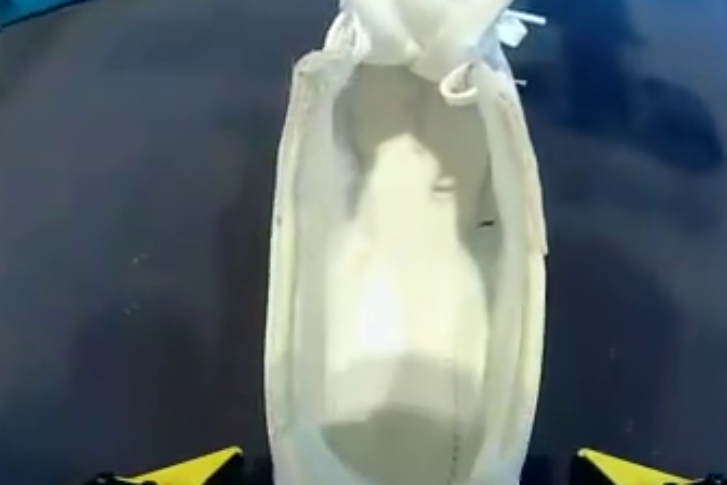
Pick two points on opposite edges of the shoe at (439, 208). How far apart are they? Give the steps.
Actual size ~ 7.2 cm
Opposite edges: (272, 199), (544, 214)
Apparent size = sqrt((544 - 272)**2 + (214 - 199)**2) = 272 px
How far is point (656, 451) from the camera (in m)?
0.185
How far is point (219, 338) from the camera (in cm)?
19.7
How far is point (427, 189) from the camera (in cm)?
20.7
